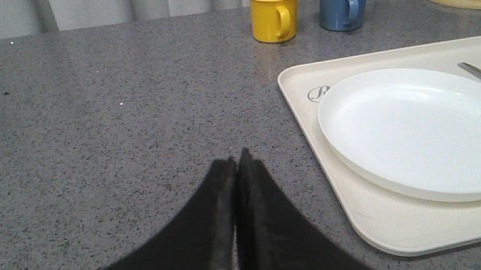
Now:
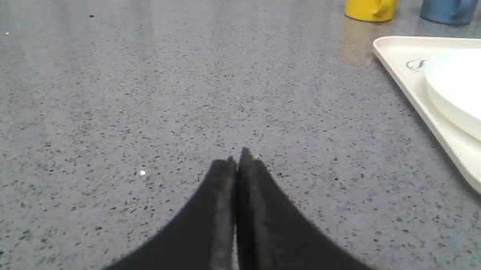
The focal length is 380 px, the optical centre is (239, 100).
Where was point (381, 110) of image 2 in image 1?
[289, 157]
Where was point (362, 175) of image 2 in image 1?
hidden
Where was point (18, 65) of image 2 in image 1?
out of view
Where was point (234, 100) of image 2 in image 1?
[161, 177]
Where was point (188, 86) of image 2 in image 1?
[117, 169]
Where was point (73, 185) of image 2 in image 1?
out of view
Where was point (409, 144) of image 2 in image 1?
[312, 192]
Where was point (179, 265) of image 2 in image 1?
on the gripper
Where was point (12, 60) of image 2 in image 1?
out of view
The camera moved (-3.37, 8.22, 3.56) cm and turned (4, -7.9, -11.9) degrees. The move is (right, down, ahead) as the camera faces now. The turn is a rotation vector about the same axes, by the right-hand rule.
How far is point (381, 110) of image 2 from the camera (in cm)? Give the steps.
Same point in image 1: (289, 157)
Lens distortion: small
Corrected for the turn = (289, 157) rotated by (-4, 7.9, 11.9) degrees = (328, 201)
Disparity in y = 201 - 110 = 91 px
Pixels from centre = 201 - 100 = 101 px
Depth = (focal length × move down - pixels from centre × move ahead) / disparity = (380 × 8.22 - 101 × 3.56) / 91 = (3123.6 - 359.56) / 91 = 2764.04 / 91 = 30.4 cm
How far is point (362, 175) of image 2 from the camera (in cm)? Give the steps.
Same point in image 1: hidden, so can't triangulate
Depth ≈ 22.9 cm
